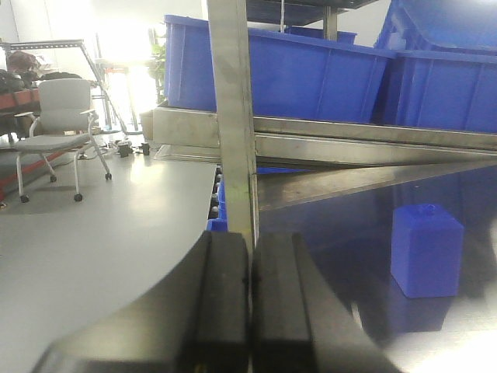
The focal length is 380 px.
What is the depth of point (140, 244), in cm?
199.5
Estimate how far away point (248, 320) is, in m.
0.079
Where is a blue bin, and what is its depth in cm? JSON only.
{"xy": [439, 89], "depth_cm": 75.3}
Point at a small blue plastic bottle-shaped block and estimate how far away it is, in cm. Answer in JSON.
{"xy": [427, 233], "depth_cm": 32.0}
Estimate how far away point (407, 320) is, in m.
0.312
